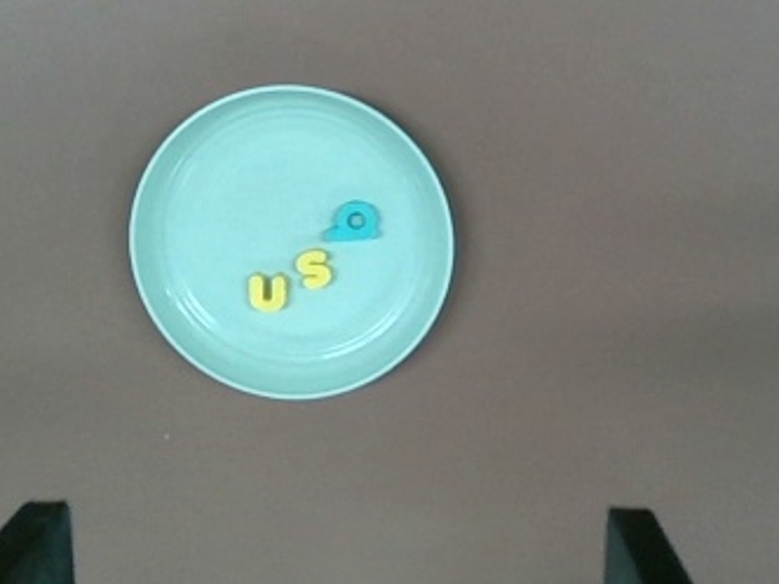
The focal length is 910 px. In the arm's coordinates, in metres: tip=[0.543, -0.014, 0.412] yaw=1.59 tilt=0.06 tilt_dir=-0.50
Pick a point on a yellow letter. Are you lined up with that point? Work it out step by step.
Yellow letter: pixel (315, 270)
Where the gripper would land: (403, 183)
Error right in the picture ≈ -0.057 m
Error up in the picture ≈ -0.056 m
Picture right, in the arm's axes = (cos(yaw), sin(yaw)) = (cos(1.59), sin(1.59)) = (-0.019, 1.000)
Picture up, in the arm's axes = (-sin(yaw), cos(yaw)) = (-1.000, -0.019)
Move = error right × picture right + error up × picture up = -0.057 × (-0.019, 1.000) + (-0.056) × (-1.000, -0.019) = (0.057, -0.056) m
Goal = tip + move = (0.543, -0.014) + (0.057, -0.056) = (0.600, -0.070) m
Distance to move = √(0.057² + (-0.056)²) = 0.080 m
Lined up (within 0.02 m)? 0.080 ≥ 0.02, so no
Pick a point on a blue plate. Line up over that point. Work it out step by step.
Blue plate: pixel (289, 216)
Where the gripper would land: (403, 183)
Error right in the picture ≈ -0.072 m
Error up in the picture ≈ -0.022 m
Picture right, in the arm's axes = (cos(yaw), sin(yaw)) = (cos(1.59), sin(1.59)) = (-0.019, 1.000)
Picture up, in the arm's axes = (-sin(yaw), cos(yaw)) = (-1.000, -0.019)
Move = error right × picture right + error up × picture up = -0.072 × (-0.019, 1.000) + (-0.022) × (-1.000, -0.019) = (0.023, -0.072) m
Goal = tip + move = (0.543, -0.014) + (0.023, -0.072) = (0.566, -0.086) m
Distance to move = √(0.023² + (-0.072)²) = 0.076 m
Lined up already (within 0.02 m)? 0.076 ≥ 0.02, so no
